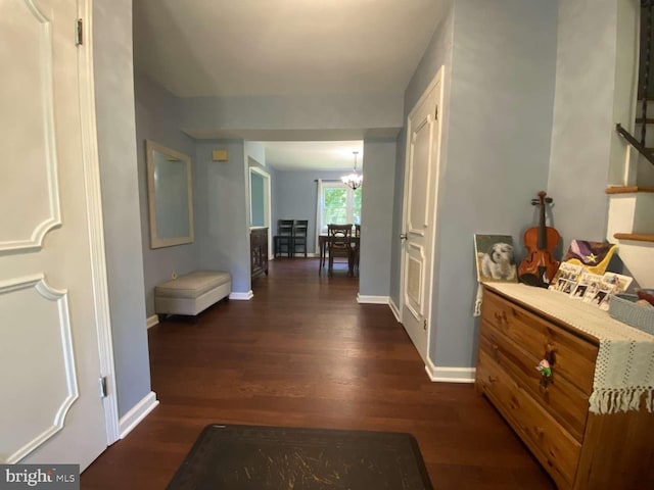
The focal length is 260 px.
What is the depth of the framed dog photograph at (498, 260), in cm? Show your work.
Edge pixels: (496, 234), (496, 281)
True span ≈ 28.4 cm
Apparent span = 281 - 234 = 47 px
Depth = focal length × true span / apparent span = 260 × 28.4 / 47 = 157.1 cm
